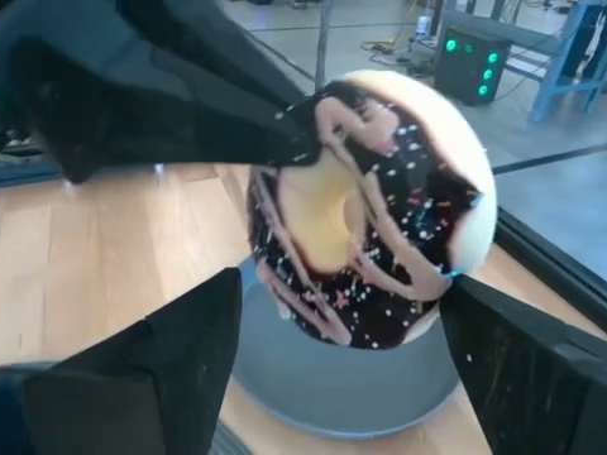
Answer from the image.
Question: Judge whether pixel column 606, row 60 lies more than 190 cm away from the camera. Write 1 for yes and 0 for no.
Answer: 1

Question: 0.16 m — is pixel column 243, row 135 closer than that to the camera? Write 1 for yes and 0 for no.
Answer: 1

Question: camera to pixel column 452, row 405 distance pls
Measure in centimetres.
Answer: Somewhere near 28.1 cm.

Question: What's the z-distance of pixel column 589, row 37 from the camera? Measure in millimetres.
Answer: Approximately 3110 mm.

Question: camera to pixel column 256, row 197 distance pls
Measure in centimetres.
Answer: About 13.6 cm.

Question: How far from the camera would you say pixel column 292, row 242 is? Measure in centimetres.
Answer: That's 12.6 cm.

